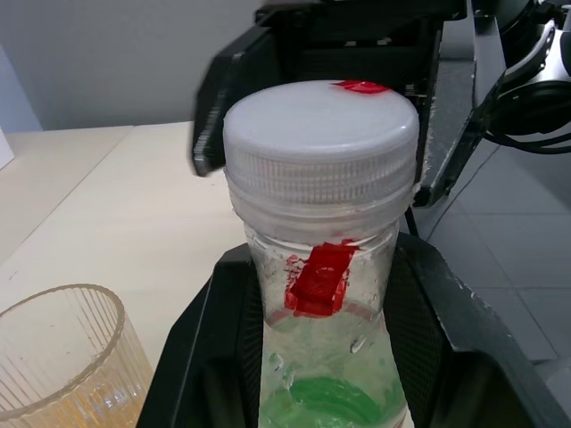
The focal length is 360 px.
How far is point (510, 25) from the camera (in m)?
0.21
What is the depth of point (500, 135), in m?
0.26
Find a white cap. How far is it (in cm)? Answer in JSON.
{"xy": [322, 152], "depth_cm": 5.5}
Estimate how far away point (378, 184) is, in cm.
5.8
